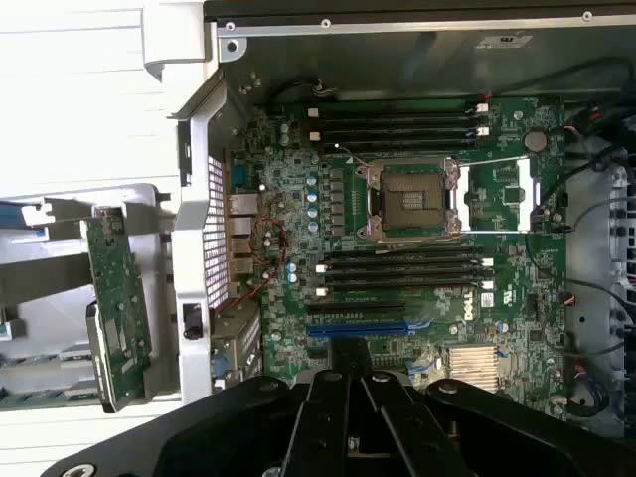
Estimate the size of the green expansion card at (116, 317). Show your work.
Real size: about 16.5 cm
Opposite edges: (101, 208), (128, 401)
Size in the image = sqrt((128 - 101)^2 + (401 - 208)^2) = 195 px
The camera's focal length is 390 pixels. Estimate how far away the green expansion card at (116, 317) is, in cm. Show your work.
Depth = focal length * real size / size in the image = 390 * 16.5 / 195 = 33.0 cm
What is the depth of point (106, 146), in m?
0.380
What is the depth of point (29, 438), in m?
0.390
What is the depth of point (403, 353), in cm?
36.6
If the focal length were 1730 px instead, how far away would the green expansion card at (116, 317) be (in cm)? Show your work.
Depth = focal length * real size / size in the image = 1730 * 16.5 / 195 = 146.4 cm
